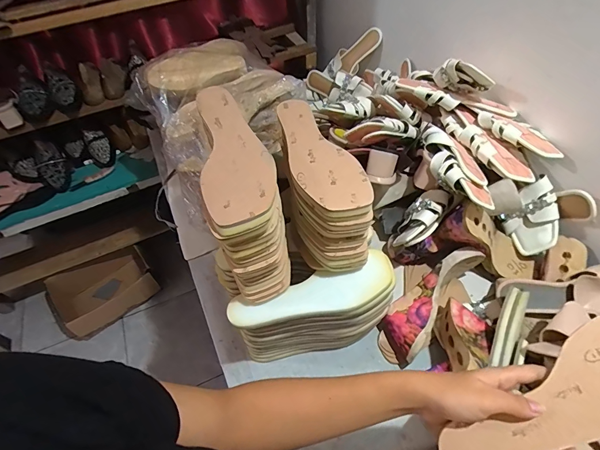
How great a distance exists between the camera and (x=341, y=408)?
0.356 metres

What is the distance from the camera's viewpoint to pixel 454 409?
0.322 m

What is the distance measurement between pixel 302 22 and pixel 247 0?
0.214 metres

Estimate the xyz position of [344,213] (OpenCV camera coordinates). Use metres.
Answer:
(0.053, -0.014, 0.415)

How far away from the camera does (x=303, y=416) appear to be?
0.359 metres

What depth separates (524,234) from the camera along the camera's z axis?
674mm

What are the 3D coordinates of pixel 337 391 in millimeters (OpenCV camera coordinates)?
(39, 172, 362)

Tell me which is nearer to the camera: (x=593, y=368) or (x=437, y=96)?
(x=593, y=368)

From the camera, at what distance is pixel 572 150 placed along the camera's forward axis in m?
0.624

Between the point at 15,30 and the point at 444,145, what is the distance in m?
1.084

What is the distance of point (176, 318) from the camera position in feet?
5.103

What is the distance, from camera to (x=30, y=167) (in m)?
1.184

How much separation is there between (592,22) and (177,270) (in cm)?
162.8

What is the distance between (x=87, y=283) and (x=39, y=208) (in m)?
0.667

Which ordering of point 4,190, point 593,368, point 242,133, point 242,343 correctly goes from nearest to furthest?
point 593,368
point 242,133
point 242,343
point 4,190

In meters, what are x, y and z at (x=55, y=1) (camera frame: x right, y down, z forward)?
(-0.694, -0.635, 0.991)

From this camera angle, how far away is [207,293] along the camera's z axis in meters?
0.704

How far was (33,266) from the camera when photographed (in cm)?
151.7

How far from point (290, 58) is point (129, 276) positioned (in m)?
1.256

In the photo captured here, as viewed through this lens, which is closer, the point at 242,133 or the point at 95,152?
the point at 242,133

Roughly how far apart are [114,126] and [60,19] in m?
0.351

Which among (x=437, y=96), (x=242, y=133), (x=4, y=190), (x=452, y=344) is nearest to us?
(x=242, y=133)
